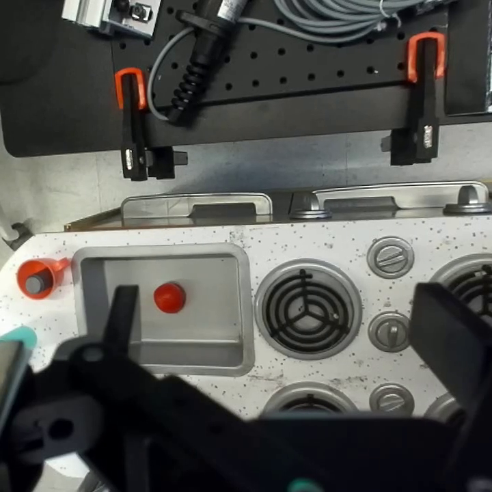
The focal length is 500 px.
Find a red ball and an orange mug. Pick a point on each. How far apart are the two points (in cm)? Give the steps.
Red ball: at (168, 292), depth ≈ 73.7 cm
Orange mug: at (40, 272), depth ≈ 67.2 cm
Difference across the image ≈ 17.1 cm
Depth difference = 73.7 - 67.2 = 6.5 cm
Total distance = √(difference across the image² + depth difference²) = √(17.1² + 6.5²) = 18.3 cm
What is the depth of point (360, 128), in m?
0.475
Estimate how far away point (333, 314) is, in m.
0.640
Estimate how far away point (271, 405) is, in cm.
68.6
